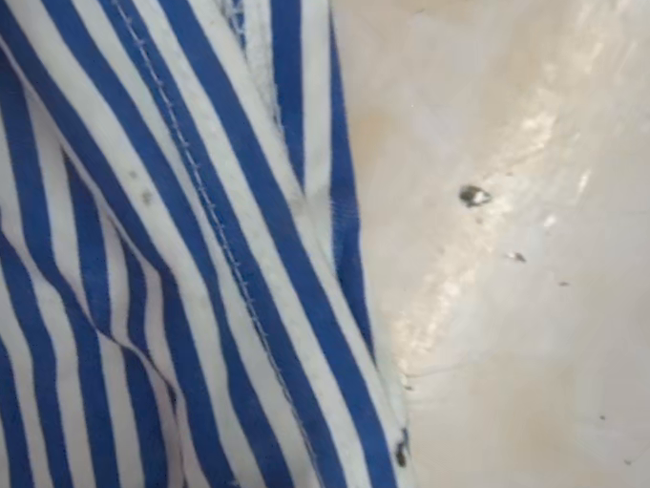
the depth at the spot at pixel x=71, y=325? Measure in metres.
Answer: Estimated at 0.115 metres.
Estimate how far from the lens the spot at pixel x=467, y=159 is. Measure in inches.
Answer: Around 4.6 inches.
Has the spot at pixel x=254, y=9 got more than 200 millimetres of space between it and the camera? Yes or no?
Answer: No.
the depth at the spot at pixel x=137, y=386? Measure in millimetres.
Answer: About 119 millimetres.
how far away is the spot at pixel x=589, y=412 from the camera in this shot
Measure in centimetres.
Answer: Roughly 13.0 centimetres from the viewpoint.
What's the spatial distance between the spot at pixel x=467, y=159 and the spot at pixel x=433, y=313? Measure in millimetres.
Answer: Best guess: 26 millimetres.
